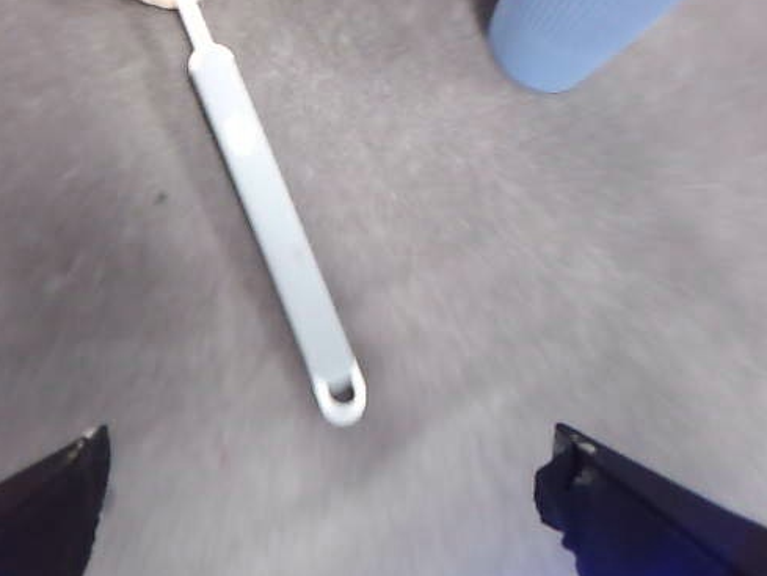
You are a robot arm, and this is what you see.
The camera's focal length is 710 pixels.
Seen from behind a backlit sign showing this photo, does the cup near [601, 0] appear to the left or right of the brush near [264, 212]?
Answer:
Left.
Which of the gripper's sides, left or right, faces the cup near [601, 0] from the wrist camera's view?
Answer:
Right.
If y counts upward from the bottom of the image, does max(y of the cup near [601, 0], y of the brush near [264, 212]) equal the y of the cup near [601, 0]?
Answer:
Yes.
If the photo were flipped upside down, which of the brush near [264, 212] or the cup near [601, 0] would end up nearer the top edge?
Answer:
The brush.
If this photo were rotated a quarter turn clockwise, which part would the brush near [264, 212] end up in, bottom or top?
Answer:
Top.
